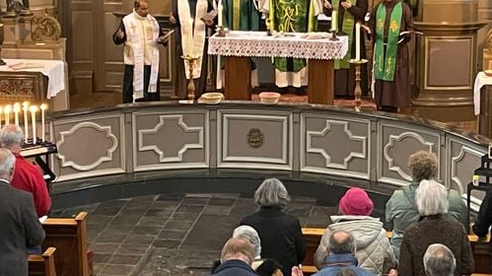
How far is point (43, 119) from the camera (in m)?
10.508
